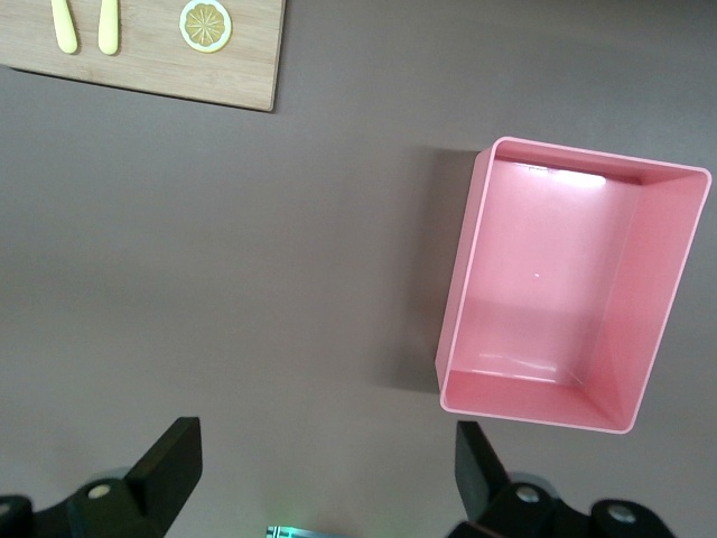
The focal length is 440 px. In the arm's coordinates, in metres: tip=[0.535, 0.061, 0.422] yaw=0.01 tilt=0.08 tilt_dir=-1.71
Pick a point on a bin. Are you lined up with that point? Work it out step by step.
Bin: at (462, 280)
Where the gripper would land: (353, 254)
Gap right in the picture: about 0.127 m
Gap up in the picture: about -0.019 m
Picture right, in the arm's axes = (cos(yaw), sin(yaw)) = (cos(0.01), sin(0.01)) = (1.000, 0.010)
Picture up, in the arm's axes = (-sin(yaw), cos(yaw)) = (-0.010, 1.000)
Move = gap right * picture right + gap up * picture up = 0.127 * (1.000, 0.010) + (-0.019) * (-0.010, 1.000) = (0.127, -0.018) m
Target = tip + move = (0.535, 0.061) + (0.127, -0.018) = (0.662, 0.043) m
Distance to move = sqrt(0.127^2 + (-0.018)^2) = 0.128 m
Lined up (within 0.02 m)? 0.128 >= 0.02, so no
